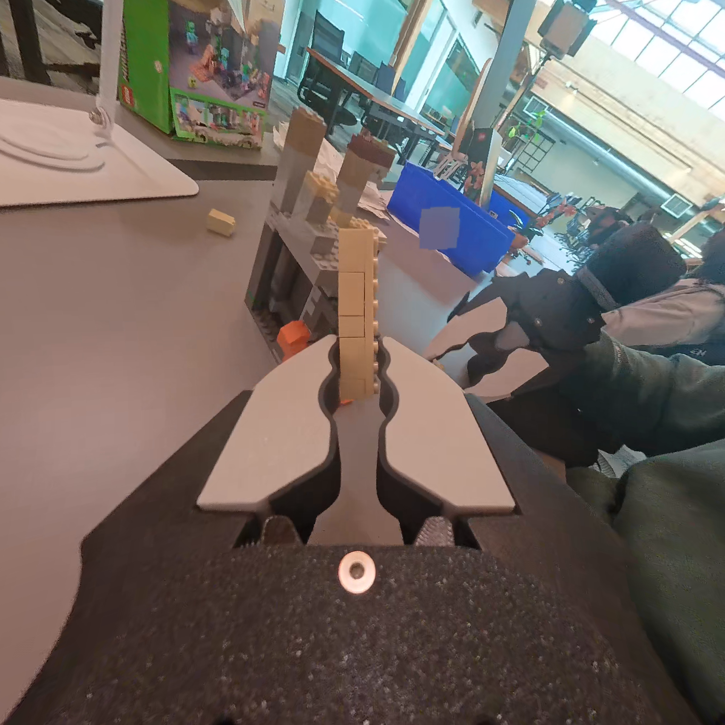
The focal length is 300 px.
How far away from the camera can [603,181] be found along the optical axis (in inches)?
194.99

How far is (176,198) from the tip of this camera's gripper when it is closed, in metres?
0.33

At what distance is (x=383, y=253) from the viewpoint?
1.685ft

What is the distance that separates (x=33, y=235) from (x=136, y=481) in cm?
20.9

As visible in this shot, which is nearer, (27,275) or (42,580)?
(42,580)

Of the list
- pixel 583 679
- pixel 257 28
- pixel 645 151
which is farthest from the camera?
pixel 645 151

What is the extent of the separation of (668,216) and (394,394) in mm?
7260

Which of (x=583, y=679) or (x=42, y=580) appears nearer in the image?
(x=583, y=679)

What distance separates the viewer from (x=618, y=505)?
287 mm

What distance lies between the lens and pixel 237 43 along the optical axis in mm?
423

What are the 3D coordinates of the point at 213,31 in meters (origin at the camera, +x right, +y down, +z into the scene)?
(-0.191, -0.423, 0.389)

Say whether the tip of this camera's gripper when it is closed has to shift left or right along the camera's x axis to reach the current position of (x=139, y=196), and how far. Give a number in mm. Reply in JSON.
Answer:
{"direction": "left", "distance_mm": 221}

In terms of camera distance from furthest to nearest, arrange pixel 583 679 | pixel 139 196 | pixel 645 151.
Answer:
1. pixel 645 151
2. pixel 139 196
3. pixel 583 679

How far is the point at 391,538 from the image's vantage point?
19.9 centimetres

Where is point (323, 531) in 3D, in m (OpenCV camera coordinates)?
(-0.023, 0.101, 0.183)

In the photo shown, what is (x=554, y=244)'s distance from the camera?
2361 mm

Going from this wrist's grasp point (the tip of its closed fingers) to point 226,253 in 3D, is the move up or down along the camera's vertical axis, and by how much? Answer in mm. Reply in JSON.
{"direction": "up", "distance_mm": 104}

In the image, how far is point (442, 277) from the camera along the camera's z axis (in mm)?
572

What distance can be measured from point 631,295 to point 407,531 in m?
0.21

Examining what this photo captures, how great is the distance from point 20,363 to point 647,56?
7.15 meters

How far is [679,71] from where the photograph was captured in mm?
4129

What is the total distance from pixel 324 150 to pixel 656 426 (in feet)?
2.15

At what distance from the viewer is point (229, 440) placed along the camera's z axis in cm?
7.6

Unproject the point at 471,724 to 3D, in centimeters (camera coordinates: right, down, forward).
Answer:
(1.3, 4.3, 3.6)

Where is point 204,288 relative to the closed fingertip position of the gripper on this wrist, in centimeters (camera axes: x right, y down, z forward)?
(-13.8, -5.6, 12.4)

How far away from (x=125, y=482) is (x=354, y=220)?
246 millimetres
